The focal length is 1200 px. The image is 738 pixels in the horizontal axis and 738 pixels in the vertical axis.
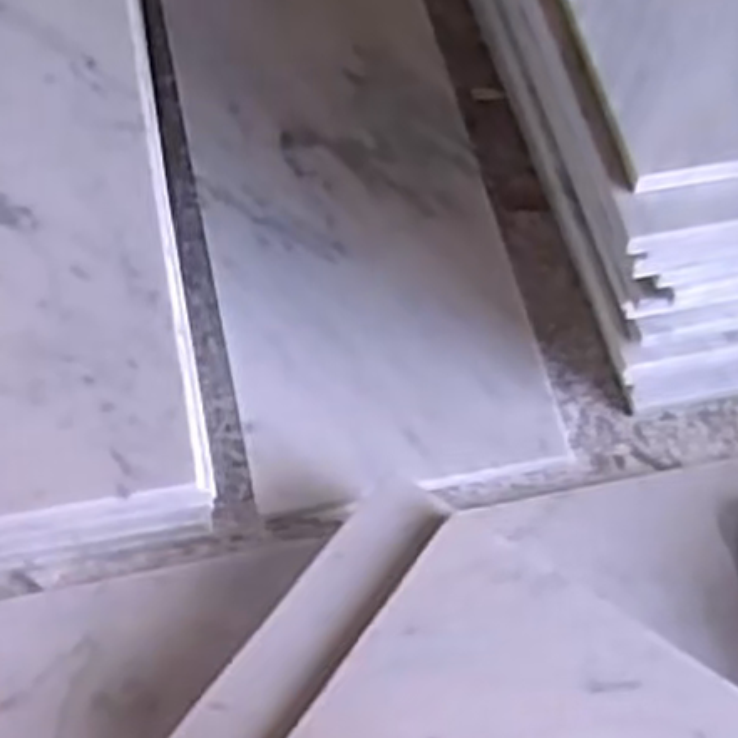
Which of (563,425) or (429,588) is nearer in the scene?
(429,588)

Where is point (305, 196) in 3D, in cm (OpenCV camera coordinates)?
(-3.5, -9.4, 65.9)

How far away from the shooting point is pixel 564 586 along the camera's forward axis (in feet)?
1.661

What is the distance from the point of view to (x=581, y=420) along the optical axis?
0.601 m

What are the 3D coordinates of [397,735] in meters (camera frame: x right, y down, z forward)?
(0.011, 0.145, 0.471)

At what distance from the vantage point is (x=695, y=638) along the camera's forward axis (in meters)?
0.539

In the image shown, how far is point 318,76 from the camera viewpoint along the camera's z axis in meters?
0.703

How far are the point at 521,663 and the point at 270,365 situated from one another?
0.204 meters

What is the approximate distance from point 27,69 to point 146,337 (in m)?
0.180

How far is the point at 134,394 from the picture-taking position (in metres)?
0.517

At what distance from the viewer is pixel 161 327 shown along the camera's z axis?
21.20 inches

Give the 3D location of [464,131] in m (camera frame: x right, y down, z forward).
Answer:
(0.053, -0.133, 0.683)

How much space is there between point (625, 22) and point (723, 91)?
1.98 inches

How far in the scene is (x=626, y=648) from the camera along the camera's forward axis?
19.16 inches

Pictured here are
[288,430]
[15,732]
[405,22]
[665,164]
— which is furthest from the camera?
[405,22]

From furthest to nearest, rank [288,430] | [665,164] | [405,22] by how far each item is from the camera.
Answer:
1. [405,22]
2. [288,430]
3. [665,164]

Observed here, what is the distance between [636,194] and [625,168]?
0.045 feet

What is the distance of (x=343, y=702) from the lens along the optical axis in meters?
0.480

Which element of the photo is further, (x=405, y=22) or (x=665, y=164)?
(x=405, y=22)

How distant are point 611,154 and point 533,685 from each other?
0.212 meters

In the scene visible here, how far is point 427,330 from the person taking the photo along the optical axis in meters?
0.621

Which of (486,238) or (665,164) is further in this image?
(486,238)
